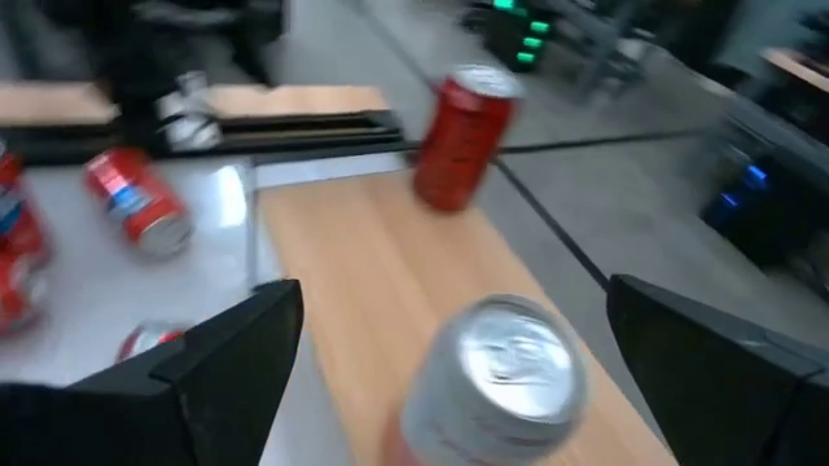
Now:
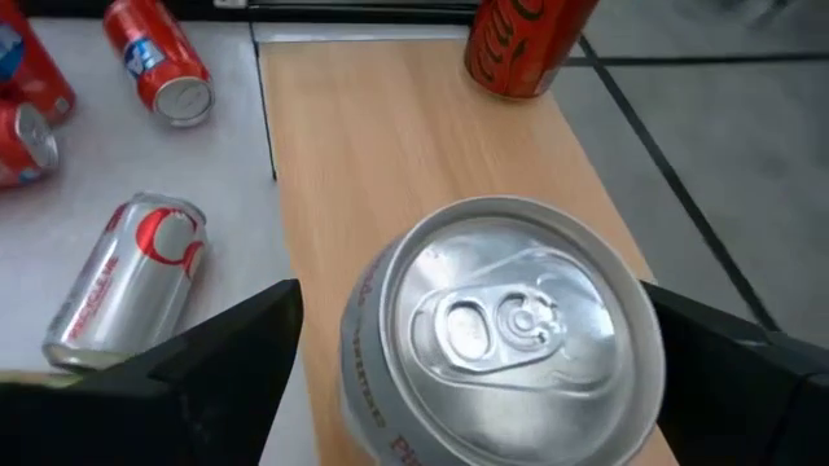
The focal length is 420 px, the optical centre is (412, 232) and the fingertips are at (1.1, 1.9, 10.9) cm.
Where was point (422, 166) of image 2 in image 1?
[397, 274]
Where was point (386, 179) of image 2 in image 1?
[374, 288]
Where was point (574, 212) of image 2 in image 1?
[510, 293]
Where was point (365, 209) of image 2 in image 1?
[364, 313]
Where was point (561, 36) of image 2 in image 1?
[482, 159]
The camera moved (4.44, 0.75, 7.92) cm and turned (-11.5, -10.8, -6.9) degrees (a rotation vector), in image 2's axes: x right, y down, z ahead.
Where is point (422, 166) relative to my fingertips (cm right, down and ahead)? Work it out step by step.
Same point in image 1: (397, 274)
Lens distortion: small
With the camera's turn undone = (397, 274) rotated by (11.5, 10.8, 6.9) degrees = (477, 192)
Shift in x = 477 - 422 = 55 px
Pixels from centre = 477 - 412 = 65 px
Depth = (focal length · move right - pixels from centre · move ahead) / shift = (420 · 4.44 - 65 · 7.92) / 55 = (1864.8 - 514.8) / 55 = 1350 / 55 = 24.5 cm
Right of the camera = (x - centre x) · depth / focal length = (422 - 412) · 24.5 / 420 = 0.6 cm
Down from the camera = (y - centre y) · depth / focal length = (166 - 232) · 24.5 / 420 = -3.9 cm
From the fingertips = (right, down, depth) - fingertips = (0.6, -3.9, 24.5) - (1.1, 1.9, 10.9) = (-0.5, -5.8, 13.6) cm
Between the fingers? no
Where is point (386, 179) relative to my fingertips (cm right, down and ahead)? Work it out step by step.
Same point in image 1: (374, 288)
Lens distortion: small
With the camera's turn undone = (374, 288) rotated by (11.5, 10.8, 6.9) degrees = (452, 203)
Shift in x = 452 - 386 = 66 px
Pixels from centre = 452 - 412 = 40 px
Depth = (focal length · move right - pixels from centre · move ahead) / shift = (420 · 4.44 - 40 · 7.92) / 66 = (1864.8 - 316.8) / 66 = 1548 / 66 = 23.5 cm
Right of the camera = (x - centre x) · depth / focal length = (386 - 412) · 23.5 / 420 = -1.5 cm
Down from the camera = (y - centre y) · depth / focal length = (179 - 232) · 23.5 / 420 = -3.0 cm
From the fingertips = (right, down, depth) - fingertips = (-1.5, -3.0, 23.5) - (1.1, 1.9, 10.9) = (-2.6, -4.9, 12.6) cm
Between the fingers? no
